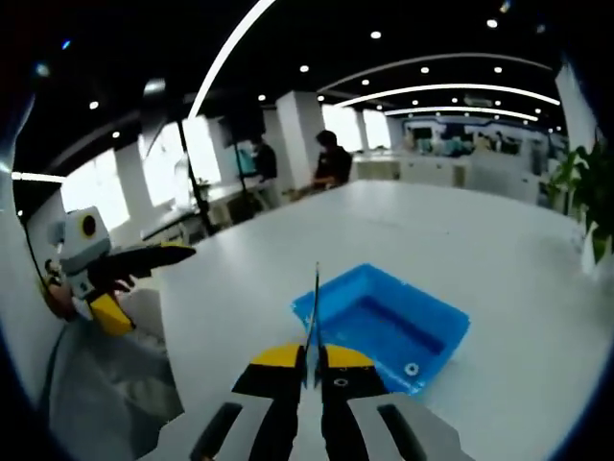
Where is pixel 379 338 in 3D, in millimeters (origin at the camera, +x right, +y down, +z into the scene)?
(85, 113, 222)

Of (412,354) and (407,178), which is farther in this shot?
(407,178)

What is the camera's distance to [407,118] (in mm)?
4670

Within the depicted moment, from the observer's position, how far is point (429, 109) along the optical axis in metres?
3.988

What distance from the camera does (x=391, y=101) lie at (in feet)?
14.805

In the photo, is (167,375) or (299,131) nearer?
(167,375)

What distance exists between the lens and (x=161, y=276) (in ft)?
1.615

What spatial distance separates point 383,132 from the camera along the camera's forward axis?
5562 millimetres

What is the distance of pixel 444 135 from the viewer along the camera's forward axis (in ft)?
12.685

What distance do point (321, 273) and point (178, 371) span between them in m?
0.302

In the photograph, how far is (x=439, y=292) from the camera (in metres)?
0.266

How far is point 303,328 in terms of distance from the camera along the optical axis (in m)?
0.265

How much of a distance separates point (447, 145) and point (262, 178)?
4.581 m

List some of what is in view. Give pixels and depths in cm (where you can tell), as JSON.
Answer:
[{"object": "container", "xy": [384, 318], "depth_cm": 24.8}, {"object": "tweezers", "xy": [314, 311]}]

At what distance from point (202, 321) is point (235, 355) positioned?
112 millimetres

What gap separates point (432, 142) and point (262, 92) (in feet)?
14.099

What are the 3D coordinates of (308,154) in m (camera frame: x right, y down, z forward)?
(-0.027, -1.865, 3.842)

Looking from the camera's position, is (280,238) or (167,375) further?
(280,238)
